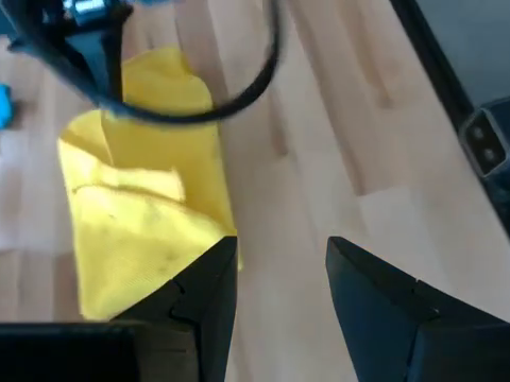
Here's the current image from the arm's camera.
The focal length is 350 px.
How far must I translate sideways so my jaws align with the cloth located at (167, 206) (inches)? Just the number. Count left as positive.
3.2
How far is it, along the gripper's heading, from the fingertips to the cloth located at (167, 206) (inches)? Just the number.
6.2
